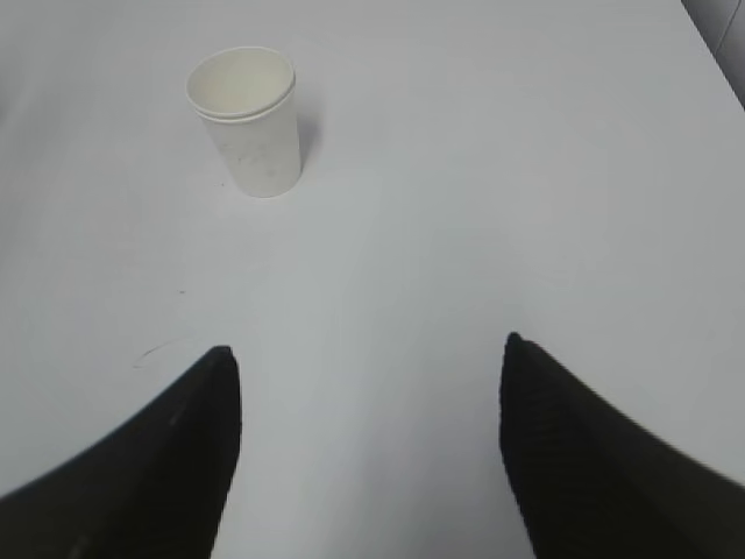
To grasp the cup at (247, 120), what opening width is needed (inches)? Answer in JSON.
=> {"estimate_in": 2.4}
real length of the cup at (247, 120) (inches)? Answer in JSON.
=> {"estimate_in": 4.0}
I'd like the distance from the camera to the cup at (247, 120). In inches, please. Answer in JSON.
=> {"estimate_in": 14.3}
